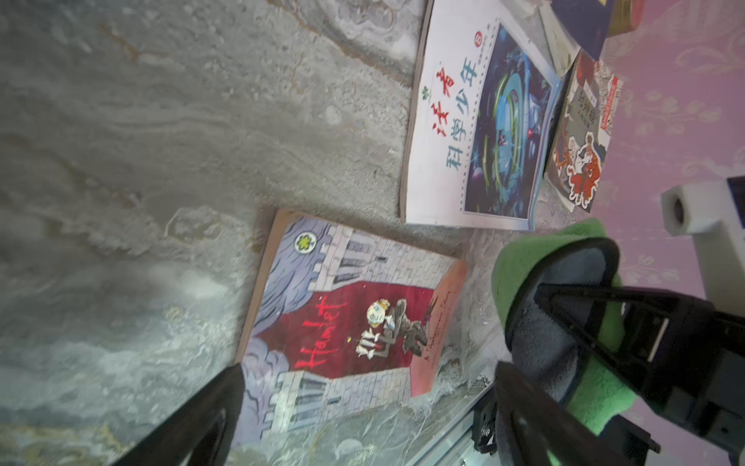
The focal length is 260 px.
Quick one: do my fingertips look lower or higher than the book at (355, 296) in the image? lower
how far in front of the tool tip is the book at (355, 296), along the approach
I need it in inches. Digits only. 3.2
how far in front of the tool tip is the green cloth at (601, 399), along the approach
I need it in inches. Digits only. 2.0
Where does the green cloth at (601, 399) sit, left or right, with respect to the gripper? right
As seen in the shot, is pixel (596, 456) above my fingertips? no
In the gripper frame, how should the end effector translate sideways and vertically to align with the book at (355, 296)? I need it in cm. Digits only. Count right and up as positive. (-1.0, -3.5)
